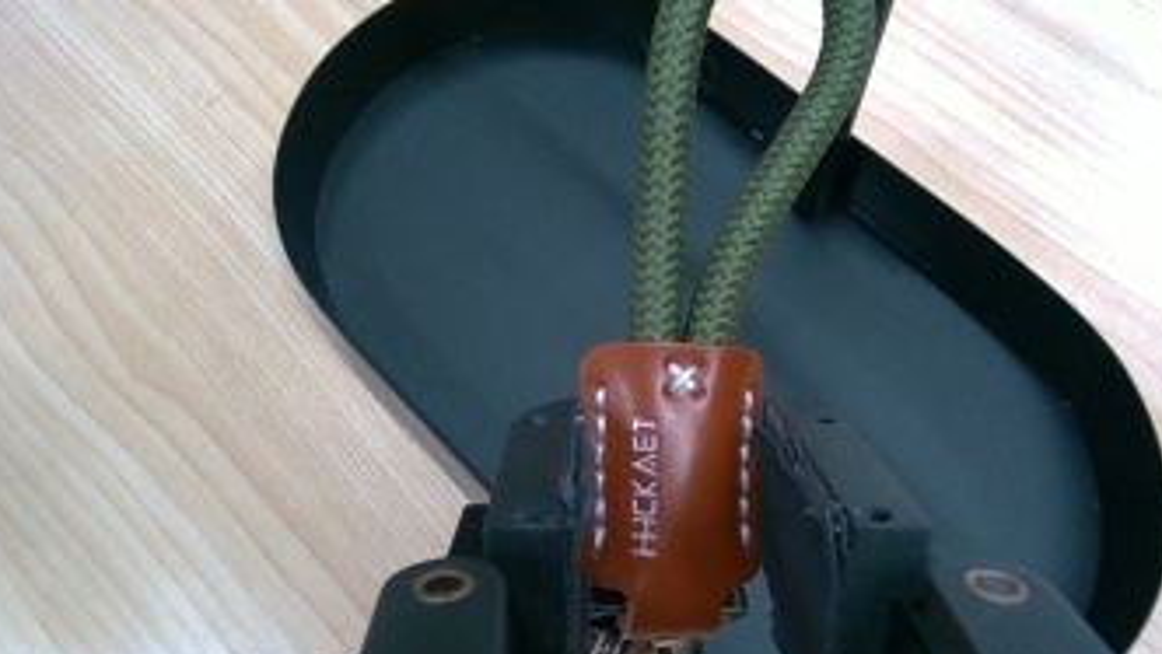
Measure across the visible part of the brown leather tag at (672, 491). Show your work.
Real size ≈ 3.6 cm
Edge pixels: (672, 344), (672, 634)
Apparent size = 634 − 344 = 290 px
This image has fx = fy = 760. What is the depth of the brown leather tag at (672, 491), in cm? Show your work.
Distance = focal length × real size ÷ apparent size = 760 × 3.6 ÷ 290 = 9.4 cm
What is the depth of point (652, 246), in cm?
10.3
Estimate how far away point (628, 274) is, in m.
0.256
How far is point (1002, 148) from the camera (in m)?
0.261
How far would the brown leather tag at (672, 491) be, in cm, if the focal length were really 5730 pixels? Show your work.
Distance = focal length × real size ÷ apparent size = 5730 × 3.6 ÷ 290 = 71.1 cm
